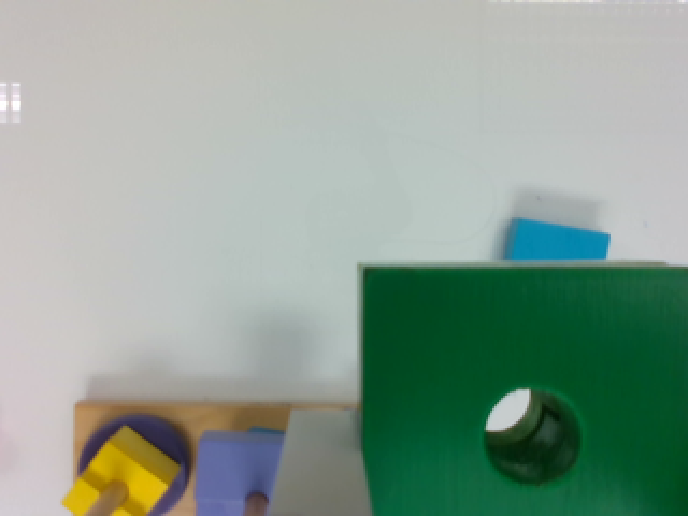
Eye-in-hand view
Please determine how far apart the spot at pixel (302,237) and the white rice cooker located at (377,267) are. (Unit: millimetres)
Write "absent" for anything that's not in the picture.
absent
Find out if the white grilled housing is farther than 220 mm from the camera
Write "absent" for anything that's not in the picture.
absent
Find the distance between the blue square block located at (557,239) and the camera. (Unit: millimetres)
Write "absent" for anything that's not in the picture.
491 mm
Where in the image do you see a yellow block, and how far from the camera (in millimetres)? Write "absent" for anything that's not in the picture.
(121,471), 441 mm
